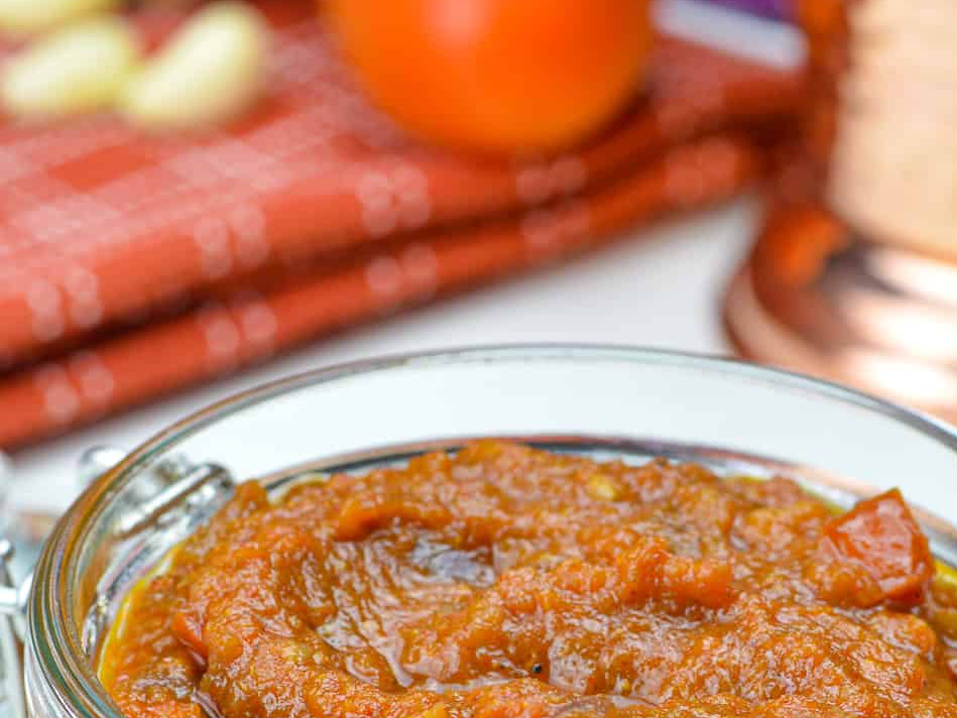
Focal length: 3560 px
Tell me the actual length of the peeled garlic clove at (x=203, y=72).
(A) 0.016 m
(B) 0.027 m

B

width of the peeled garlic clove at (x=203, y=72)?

0.017 m.

